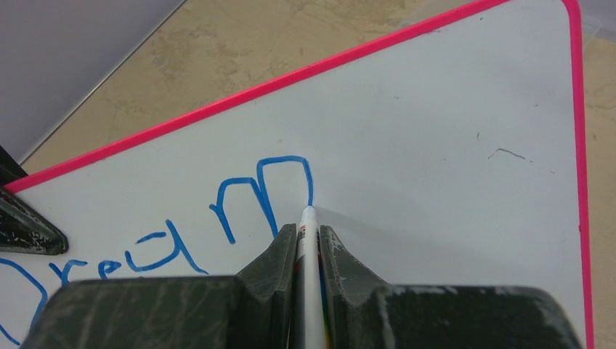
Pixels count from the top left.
The depth of the surface at (487,107) is 171 millimetres.
With the surface at (441,229) set to zero depth, the surface at (22,167) sits at 318 millimetres.
In this image, the depth of the surface at (407,223) is roughly 193 millimetres.
In the real scene, the surface at (487,107) and the surface at (407,223) are separated by 79 millimetres, point to point.
The z-distance from the camera to the surface at (577,266) is 214 millimetres.
The surface at (450,246) lies at roughly 201 millimetres from the camera.
